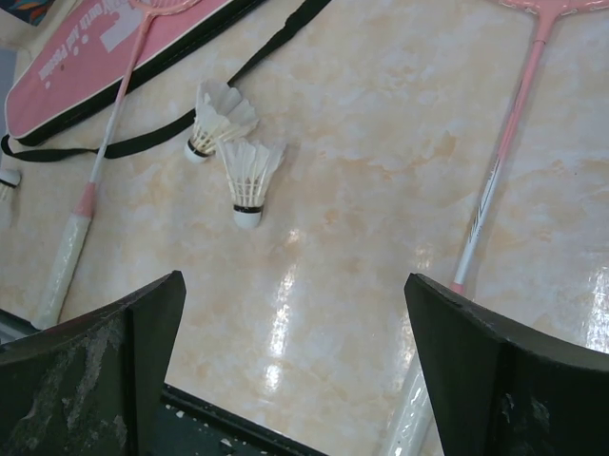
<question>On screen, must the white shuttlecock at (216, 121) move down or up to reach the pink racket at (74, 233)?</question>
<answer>Down.</answer>
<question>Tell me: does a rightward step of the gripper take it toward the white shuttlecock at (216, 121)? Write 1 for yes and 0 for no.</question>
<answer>0</answer>
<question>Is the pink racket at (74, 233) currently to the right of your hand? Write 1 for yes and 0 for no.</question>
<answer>0</answer>
